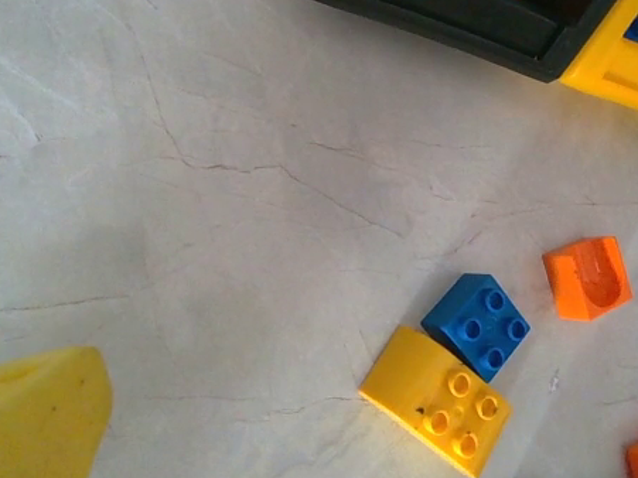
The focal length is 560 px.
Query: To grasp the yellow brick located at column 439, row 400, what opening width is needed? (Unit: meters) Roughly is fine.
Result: My estimate is 0.03 meters.
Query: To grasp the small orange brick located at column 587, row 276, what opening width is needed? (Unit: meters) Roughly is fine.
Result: My estimate is 0.04 meters.
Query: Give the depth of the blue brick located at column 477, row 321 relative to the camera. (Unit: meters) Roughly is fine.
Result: The camera is 0.22 meters from the blue brick located at column 477, row 321.
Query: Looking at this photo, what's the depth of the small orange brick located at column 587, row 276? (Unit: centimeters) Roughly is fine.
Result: Around 26 centimeters.
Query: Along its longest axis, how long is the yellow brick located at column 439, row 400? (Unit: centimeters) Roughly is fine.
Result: Approximately 6 centimeters.
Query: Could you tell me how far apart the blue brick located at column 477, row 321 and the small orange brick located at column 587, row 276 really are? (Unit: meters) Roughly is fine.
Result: I'd say 0.07 meters.
